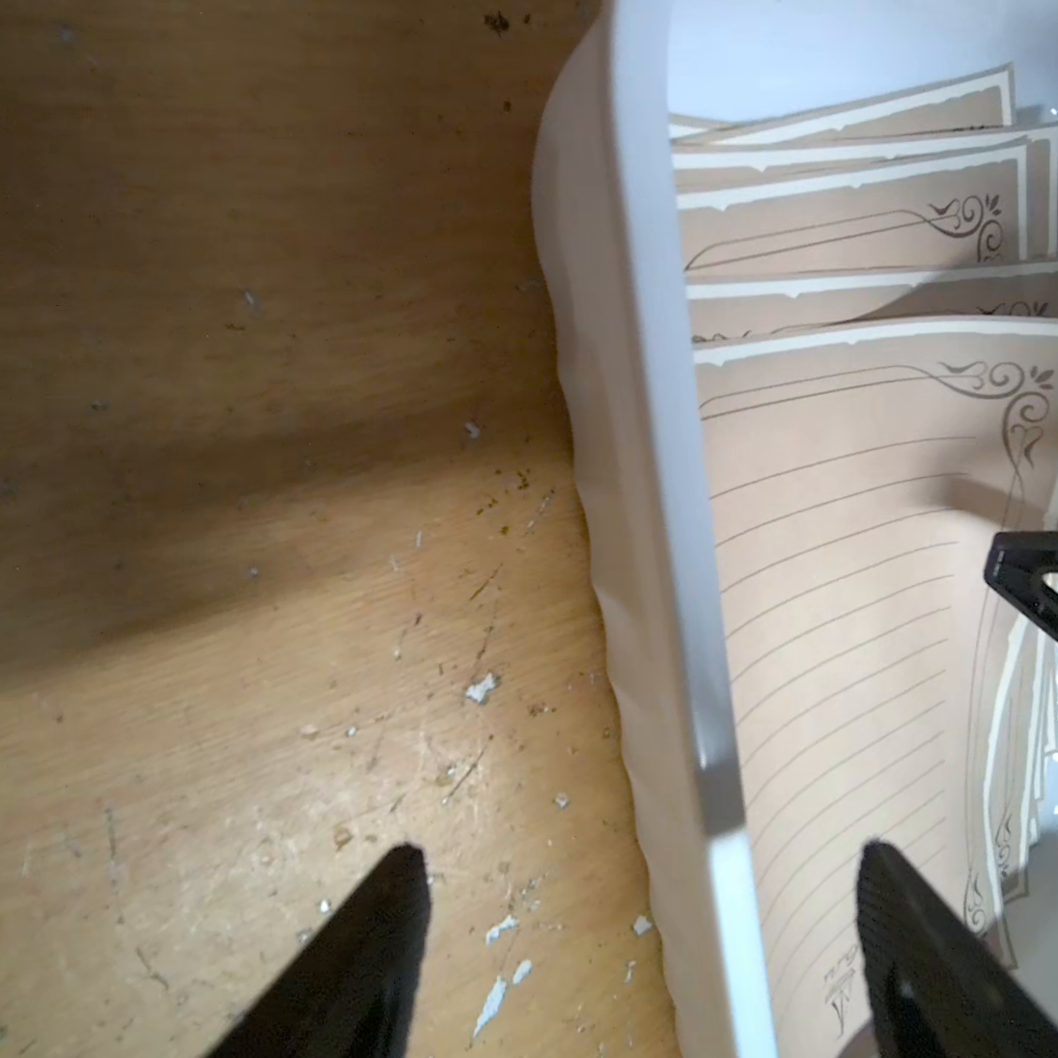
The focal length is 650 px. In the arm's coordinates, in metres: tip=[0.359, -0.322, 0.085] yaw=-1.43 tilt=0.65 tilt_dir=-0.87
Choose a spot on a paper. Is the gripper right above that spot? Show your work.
Paper: at (930, 212)
Going straight down, the gripper lands at: (473, 703)
Error right in the image ≈ 0.137 m
Error up in the image ≈ 0.117 m
Image right, in the arm's axes = (cos(yaw), sin(yaw)) = (cos(-1.43), sin(-1.43)) = (0.140, -0.990)
Image up, in the arm's axes = (-sin(yaw), cos(yaw)) = (0.990, 0.140)
Move = error right · image right + error up · image up = 0.137 · (0.140, -0.990) + 0.117 · (0.990, 0.140) = (0.135, -0.119) m
Goal = tip + move = (0.359, -0.322) + (0.135, -0.119) = (0.494, -0.441) m
Distance to move = √(0.135² + (-0.119)²) = 0.180 m
Lined up (within 0.02 m)? 0.180 ≥ 0.02, so no
